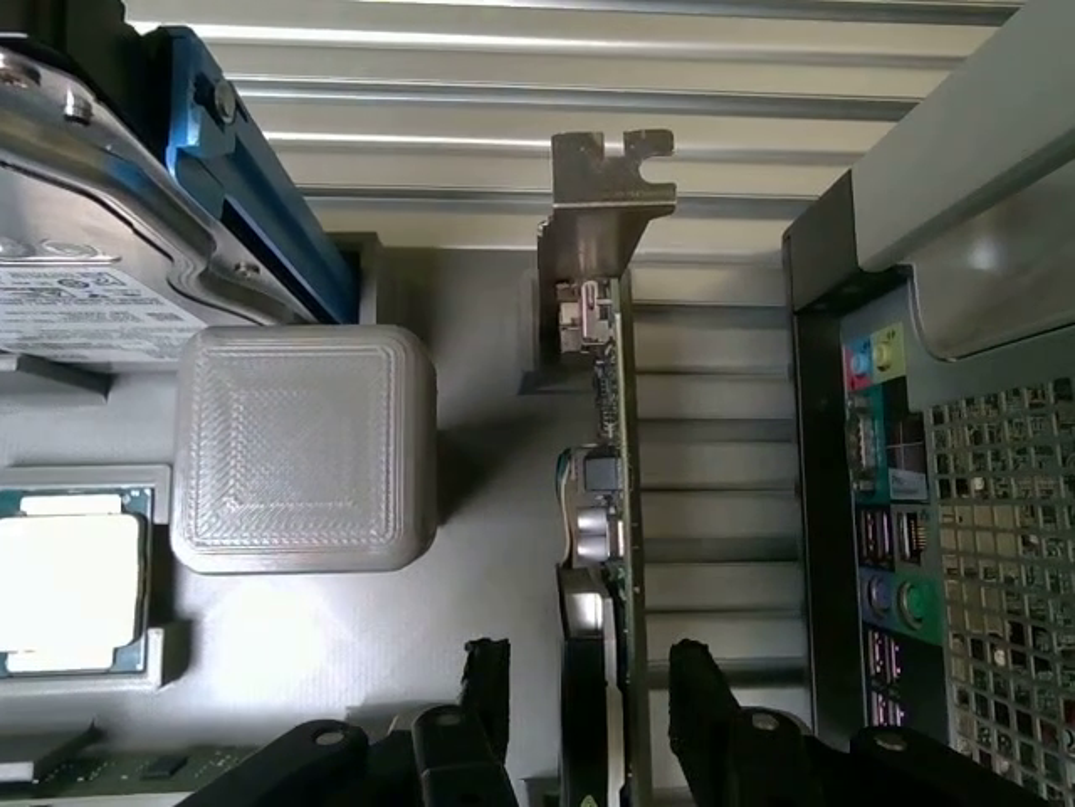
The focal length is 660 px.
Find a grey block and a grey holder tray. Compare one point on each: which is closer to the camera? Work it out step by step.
Grey block: pixel (303, 441), depth: about 7.3 cm
Grey holder tray: pixel (471, 570), depth: about 21.0 cm
Compare the depths: 7.3 < 21.0
Closer to the camera: grey block
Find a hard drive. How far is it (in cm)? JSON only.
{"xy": [84, 253], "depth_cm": 11.0}
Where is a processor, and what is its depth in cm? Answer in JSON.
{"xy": [59, 580], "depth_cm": 18.8}
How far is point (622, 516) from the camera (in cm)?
13.7
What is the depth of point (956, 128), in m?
0.139
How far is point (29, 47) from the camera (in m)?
0.070
